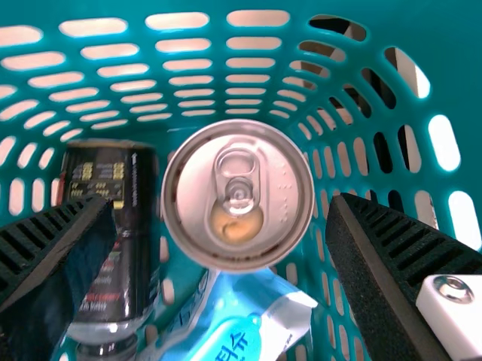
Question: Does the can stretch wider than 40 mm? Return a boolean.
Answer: true

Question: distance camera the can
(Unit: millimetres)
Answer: 109 mm

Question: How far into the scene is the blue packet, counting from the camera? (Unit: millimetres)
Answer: 200 mm

